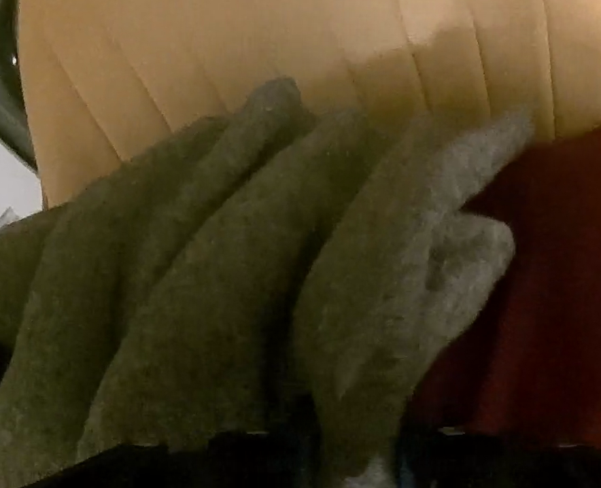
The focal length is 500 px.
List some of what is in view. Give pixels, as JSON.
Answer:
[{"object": "red cloth", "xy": [583, 291]}, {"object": "bunched grey towel", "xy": [214, 249]}]

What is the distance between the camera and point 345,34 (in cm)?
28.5

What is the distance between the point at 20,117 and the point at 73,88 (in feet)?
2.778

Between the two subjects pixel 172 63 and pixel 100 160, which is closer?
pixel 172 63

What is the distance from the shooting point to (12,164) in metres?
1.047

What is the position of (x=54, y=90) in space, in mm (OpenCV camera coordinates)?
(-189, -119, 344)

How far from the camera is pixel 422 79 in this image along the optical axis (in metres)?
0.289

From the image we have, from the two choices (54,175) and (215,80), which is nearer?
(215,80)

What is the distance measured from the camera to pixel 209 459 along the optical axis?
0.081 meters

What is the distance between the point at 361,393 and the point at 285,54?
250mm

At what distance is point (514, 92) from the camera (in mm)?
273

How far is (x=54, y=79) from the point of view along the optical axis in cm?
34.0

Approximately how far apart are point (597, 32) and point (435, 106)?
11.0 cm

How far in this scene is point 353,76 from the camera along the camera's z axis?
299 millimetres

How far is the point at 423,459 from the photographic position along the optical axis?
0.297 ft

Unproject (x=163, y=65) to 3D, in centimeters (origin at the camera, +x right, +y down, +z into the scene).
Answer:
(-9.3, -12.0, 32.0)

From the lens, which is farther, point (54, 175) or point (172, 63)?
point (54, 175)

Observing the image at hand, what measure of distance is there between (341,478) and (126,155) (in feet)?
1.050
